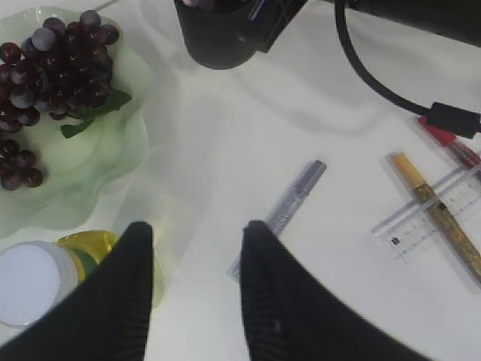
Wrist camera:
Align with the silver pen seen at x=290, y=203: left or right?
right
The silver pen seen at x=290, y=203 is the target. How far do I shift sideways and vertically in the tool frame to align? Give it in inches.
right by 3.4 and down by 5.1
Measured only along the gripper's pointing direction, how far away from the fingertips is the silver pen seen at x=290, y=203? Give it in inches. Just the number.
9.9
